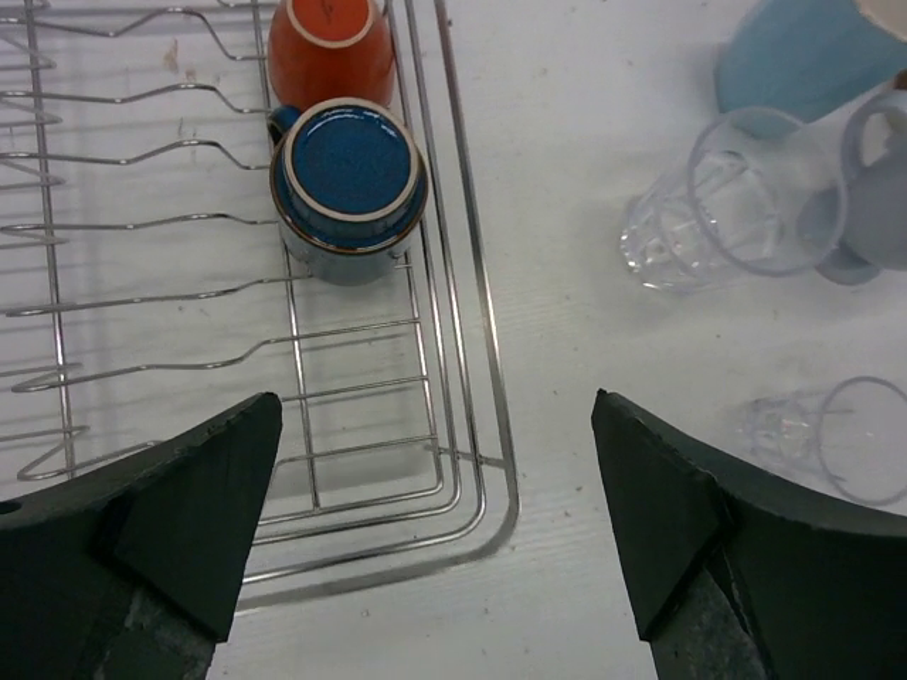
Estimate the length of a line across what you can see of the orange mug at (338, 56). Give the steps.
Physical size: about 6.0 cm
Edges: (267, 56), (393, 56)
Apparent size = 393 - 267 = 126 px
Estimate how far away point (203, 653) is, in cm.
10.9
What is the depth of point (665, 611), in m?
0.103
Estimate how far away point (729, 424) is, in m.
0.333
